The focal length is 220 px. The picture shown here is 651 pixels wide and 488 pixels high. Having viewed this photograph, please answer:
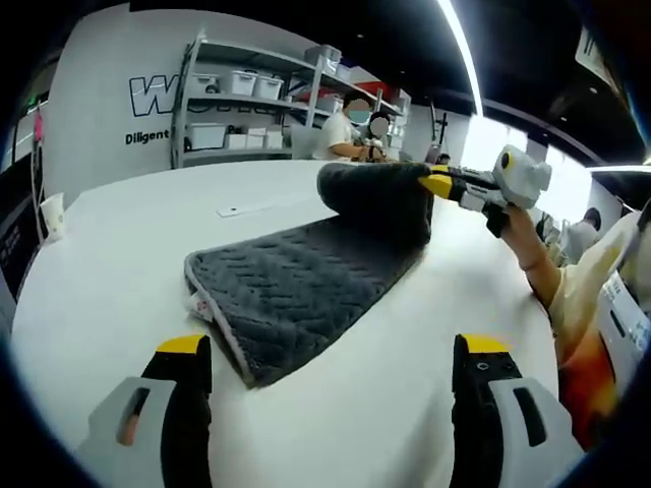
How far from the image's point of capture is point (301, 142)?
1673mm

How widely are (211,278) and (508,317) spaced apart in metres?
0.375

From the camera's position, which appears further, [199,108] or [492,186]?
[199,108]

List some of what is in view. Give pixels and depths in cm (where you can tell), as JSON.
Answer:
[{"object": "towel", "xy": [306, 275], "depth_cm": 22.3}, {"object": "white tabletop", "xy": [123, 264]}]

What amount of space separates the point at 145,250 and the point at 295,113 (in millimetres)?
3235

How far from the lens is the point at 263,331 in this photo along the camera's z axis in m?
0.140

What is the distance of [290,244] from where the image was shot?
270 mm

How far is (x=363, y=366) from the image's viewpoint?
0.150 meters

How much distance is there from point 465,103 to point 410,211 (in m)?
6.079

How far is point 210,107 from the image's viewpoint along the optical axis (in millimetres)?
1857

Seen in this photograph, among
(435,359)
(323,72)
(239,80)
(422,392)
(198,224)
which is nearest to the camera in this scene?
(422,392)

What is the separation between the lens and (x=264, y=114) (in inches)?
97.68

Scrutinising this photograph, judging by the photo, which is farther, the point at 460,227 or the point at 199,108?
the point at 199,108

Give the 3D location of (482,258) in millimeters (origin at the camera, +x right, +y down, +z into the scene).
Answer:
(325, 32, 372)

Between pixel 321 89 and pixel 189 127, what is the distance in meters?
2.222

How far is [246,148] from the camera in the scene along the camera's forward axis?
2140 millimetres

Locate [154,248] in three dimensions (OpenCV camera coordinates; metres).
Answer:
(-0.245, 0.007, 0.228)

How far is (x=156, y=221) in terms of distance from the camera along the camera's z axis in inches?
11.66
